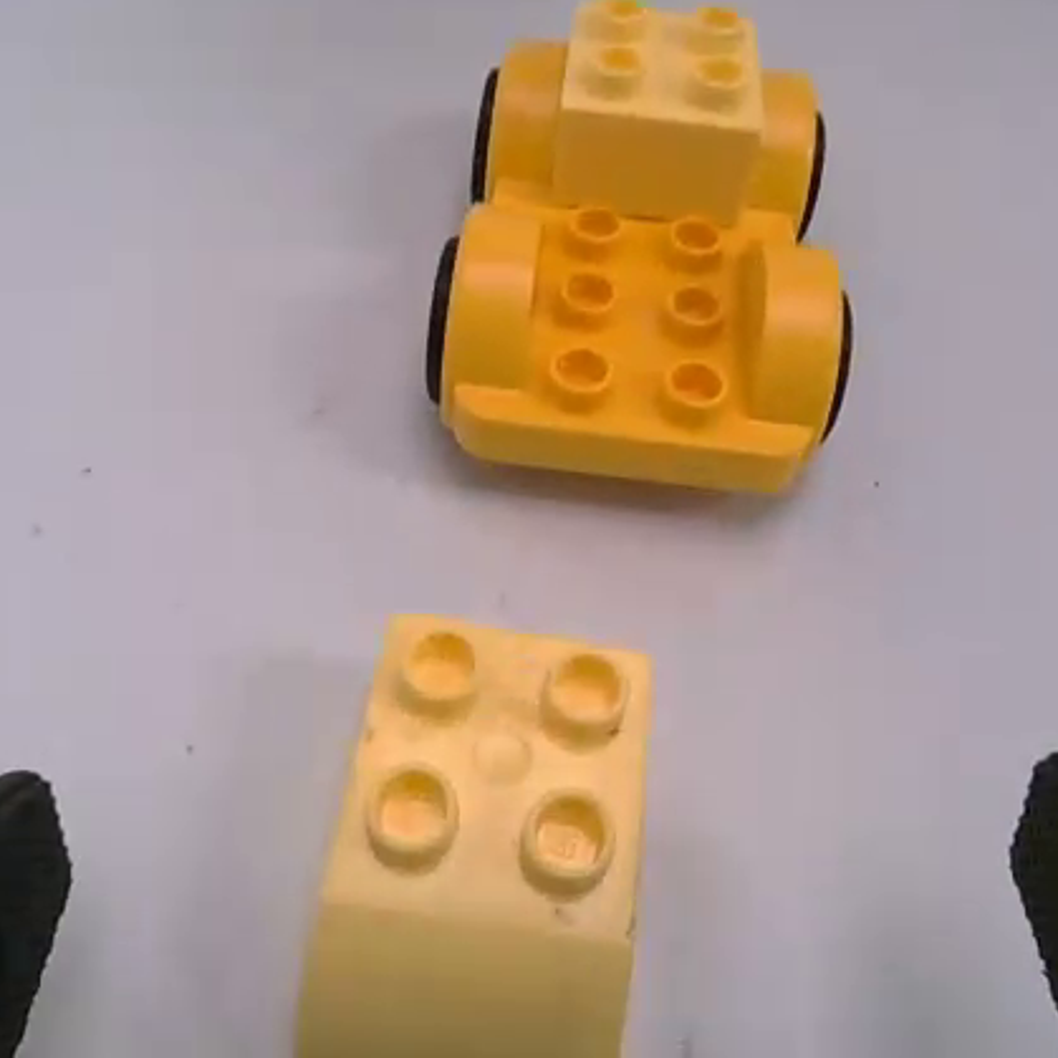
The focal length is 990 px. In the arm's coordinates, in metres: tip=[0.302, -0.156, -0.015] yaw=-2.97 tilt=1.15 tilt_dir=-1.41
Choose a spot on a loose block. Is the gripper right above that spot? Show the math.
Loose block: at (478, 935)
Going straight down, the gripper lands at: (541, 831)
Error right in the picture ≈ -0.007 m
Error up in the picture ≈ -0.009 m
Picture right, in the arm's axes = (cos(yaw), sin(yaw)) = (cos(-2.97), sin(-2.97)) = (-0.985, -0.171)
Picture up, in the arm's axes = (-sin(yaw), cos(yaw)) = (0.171, -0.985)
Move = error right × picture right + error up × picture up = -0.007 × (-0.985, -0.171) + (-0.009) × (0.171, -0.985) = (0.005, 0.010) m
New position = tip + move = (0.302, -0.156) + (0.005, 0.010) = (0.307, -0.146) m
Distance to move = √(0.005² + 0.010²) = 0.011 m
Lined up (within 0.02 m)? 0.011 < 0.02, so yes
